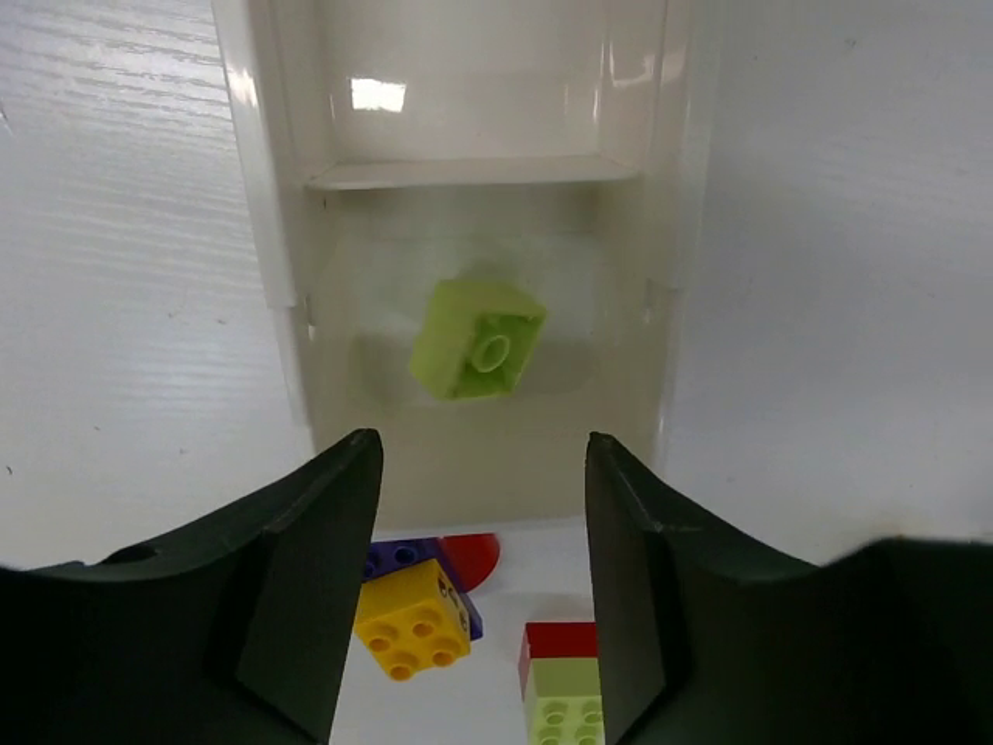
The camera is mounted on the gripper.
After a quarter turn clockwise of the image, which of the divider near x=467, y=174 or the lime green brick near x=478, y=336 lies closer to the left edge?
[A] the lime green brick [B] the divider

A

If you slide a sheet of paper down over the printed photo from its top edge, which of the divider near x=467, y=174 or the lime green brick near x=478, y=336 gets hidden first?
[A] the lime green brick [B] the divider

B

